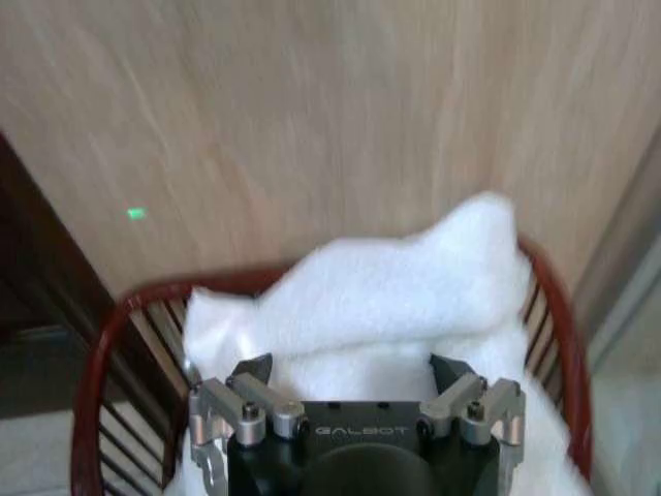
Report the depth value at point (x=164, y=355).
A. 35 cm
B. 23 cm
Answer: A. 35 cm
